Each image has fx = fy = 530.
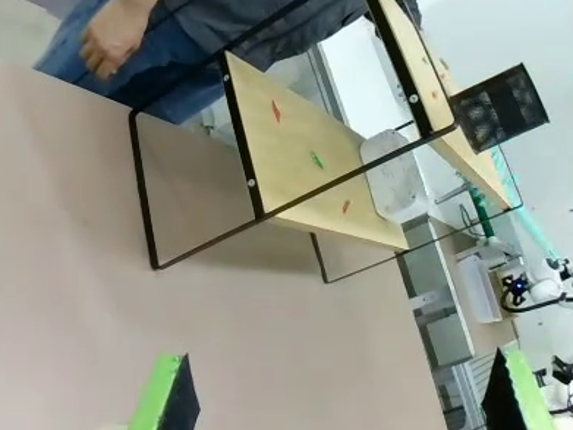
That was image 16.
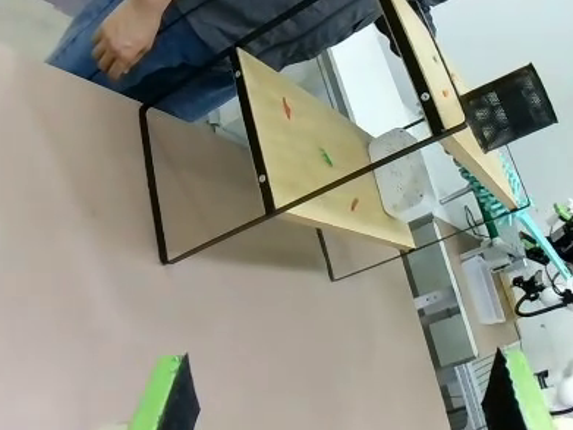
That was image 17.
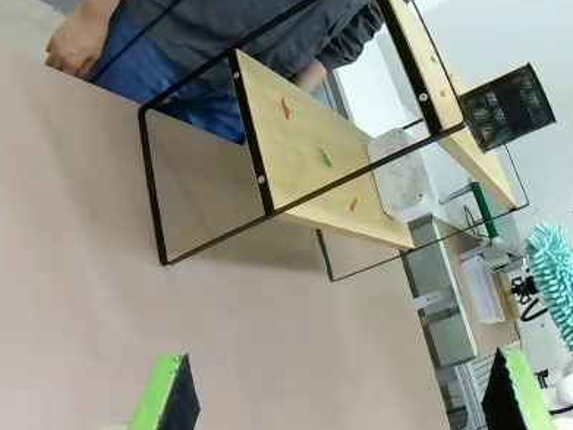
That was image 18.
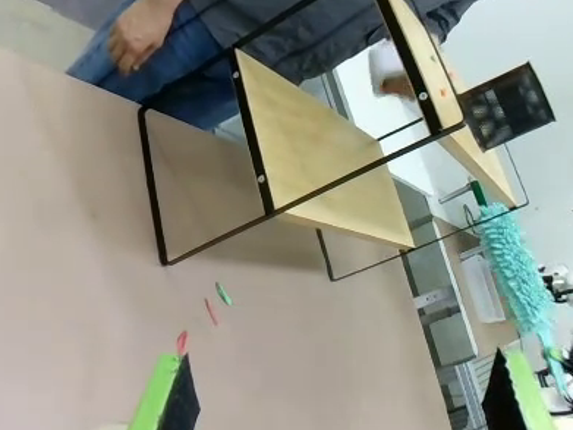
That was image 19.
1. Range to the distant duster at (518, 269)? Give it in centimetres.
91.1
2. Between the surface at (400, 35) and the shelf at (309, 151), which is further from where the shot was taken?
shelf at (309, 151)
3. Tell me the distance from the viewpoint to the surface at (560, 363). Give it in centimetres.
88.8
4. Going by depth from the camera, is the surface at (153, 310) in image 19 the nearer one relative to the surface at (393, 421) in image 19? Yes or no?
Yes.
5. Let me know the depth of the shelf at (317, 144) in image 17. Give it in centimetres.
66.5
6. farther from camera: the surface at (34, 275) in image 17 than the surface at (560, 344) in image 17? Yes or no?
No.
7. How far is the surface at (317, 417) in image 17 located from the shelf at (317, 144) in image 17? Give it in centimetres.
38.9
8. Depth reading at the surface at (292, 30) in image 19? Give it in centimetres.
76.4
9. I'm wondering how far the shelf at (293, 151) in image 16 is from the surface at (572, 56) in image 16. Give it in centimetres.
343.2
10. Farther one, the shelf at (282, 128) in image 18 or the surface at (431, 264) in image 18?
surface at (431, 264) in image 18
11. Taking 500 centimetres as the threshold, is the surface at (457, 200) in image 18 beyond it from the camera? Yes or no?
No.
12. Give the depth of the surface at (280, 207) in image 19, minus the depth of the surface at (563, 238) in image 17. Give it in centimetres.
-37.9
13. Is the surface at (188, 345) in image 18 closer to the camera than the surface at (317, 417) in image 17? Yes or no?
Yes.
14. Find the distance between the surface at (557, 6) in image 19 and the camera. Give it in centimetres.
274.6
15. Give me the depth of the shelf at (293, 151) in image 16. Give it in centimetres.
62.4
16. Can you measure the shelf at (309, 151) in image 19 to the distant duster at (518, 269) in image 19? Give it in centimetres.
51.3
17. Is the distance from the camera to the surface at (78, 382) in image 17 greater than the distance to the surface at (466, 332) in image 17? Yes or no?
No.
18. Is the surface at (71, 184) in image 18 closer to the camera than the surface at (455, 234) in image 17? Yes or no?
Yes.
